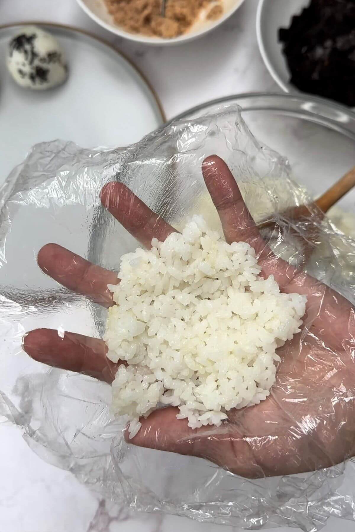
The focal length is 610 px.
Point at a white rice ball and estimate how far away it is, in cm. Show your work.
Position in the image: (195, 328)
Opposite edges: (130, 435), (248, 245)
Apparent size = sqrt((248 - 130)^2 + (435 - 245)^2) = 224 px
Physical size: about 9.3 cm
Depth = focal length * physical size / apparent size = 610 * 9.3 / 224 = 25.3 cm
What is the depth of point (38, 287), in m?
0.27
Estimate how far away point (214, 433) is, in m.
0.25
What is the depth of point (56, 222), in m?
0.28
